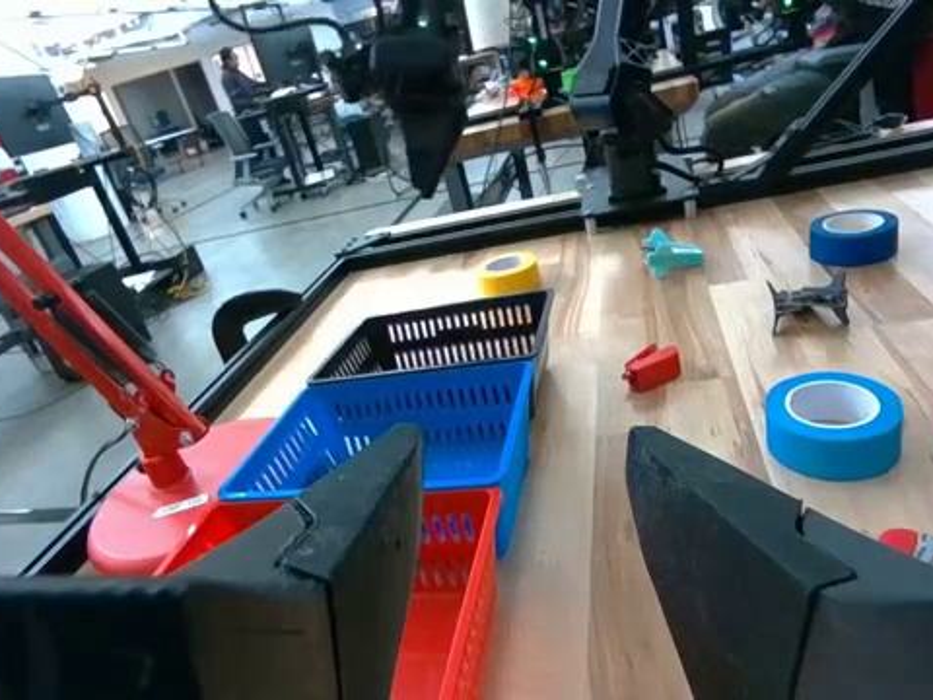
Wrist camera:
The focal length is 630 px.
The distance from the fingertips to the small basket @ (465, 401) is two hundred eighty-one millimetres.
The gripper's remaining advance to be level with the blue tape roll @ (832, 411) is two hundred four millimetres.
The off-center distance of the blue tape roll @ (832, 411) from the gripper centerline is one hundred seventy-eight millimetres to the right.
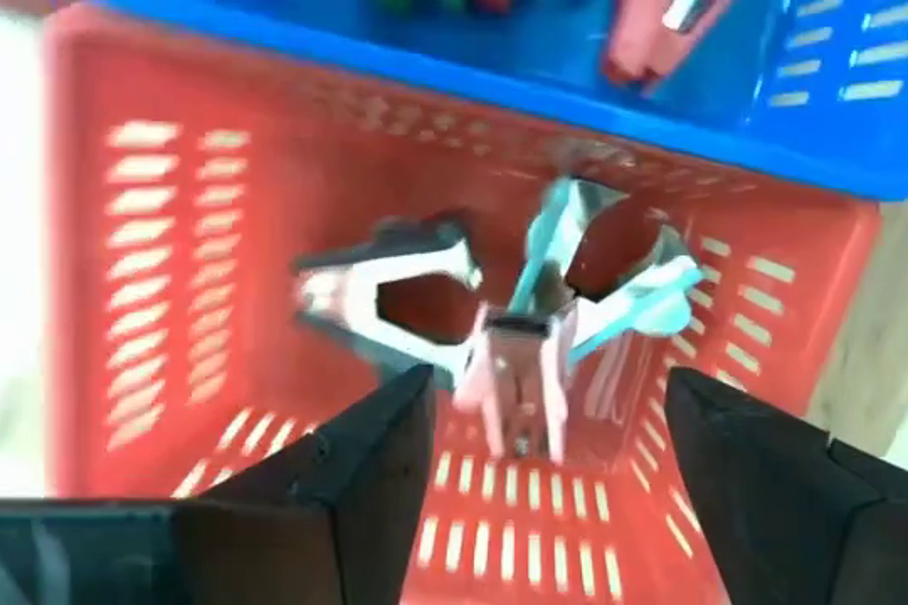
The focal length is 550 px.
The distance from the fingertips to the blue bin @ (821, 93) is ninety millimetres.
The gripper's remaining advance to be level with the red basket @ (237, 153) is fifty-one millimetres.
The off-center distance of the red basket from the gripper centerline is eighty-one millimetres to the left.
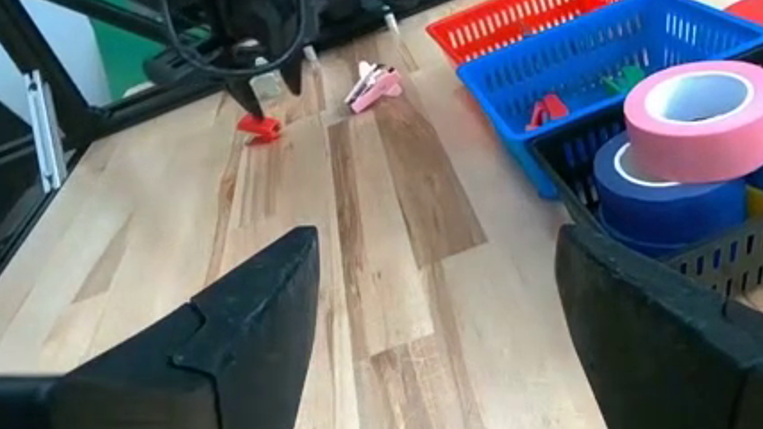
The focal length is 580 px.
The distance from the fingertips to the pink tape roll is one hundred ninety-nine millimetres.
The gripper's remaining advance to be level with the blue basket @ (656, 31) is three hundred nine millimetres.
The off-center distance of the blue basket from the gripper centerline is one hundred seventy-two millimetres to the right.
